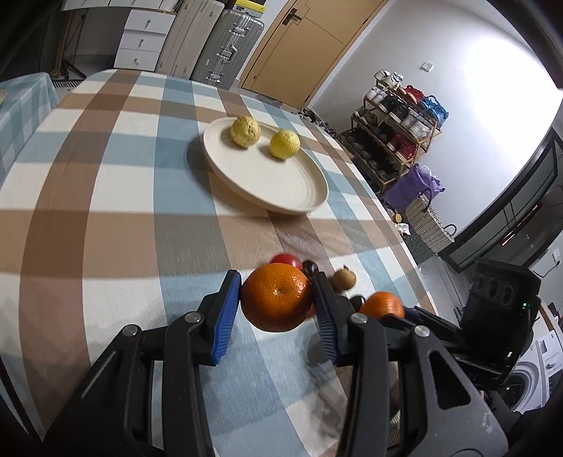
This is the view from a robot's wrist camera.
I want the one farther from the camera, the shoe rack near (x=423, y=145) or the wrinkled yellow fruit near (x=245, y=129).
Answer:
shoe rack
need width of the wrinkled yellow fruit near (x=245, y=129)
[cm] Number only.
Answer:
4
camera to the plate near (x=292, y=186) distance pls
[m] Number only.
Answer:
0.32
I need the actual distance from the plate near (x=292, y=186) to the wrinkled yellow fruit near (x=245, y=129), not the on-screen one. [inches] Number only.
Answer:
4
